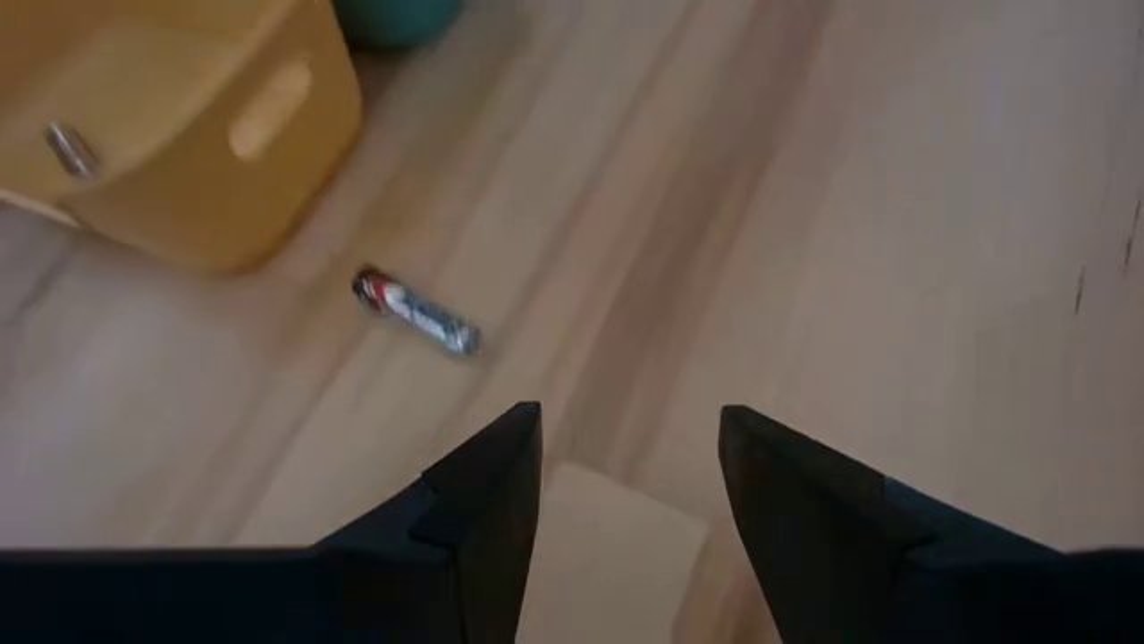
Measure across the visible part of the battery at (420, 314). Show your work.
True size ≈ 4.4 cm
Opposite edges: (354, 277), (477, 347)
Size in the image = √((477 - 354)² + (347 - 277)²) = 142 px
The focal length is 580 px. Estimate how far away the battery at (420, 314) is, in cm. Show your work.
Distance = focal length × true size / size in the image = 580 × 4.4 / 142 = 18.0 cm
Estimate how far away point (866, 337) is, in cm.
16.2
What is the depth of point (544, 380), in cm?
16.6
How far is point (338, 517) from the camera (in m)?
0.155
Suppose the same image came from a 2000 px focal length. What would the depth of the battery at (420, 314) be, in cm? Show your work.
Distance = focal length × true size / size in the image = 2000 × 4.4 / 142 = 62.0 cm
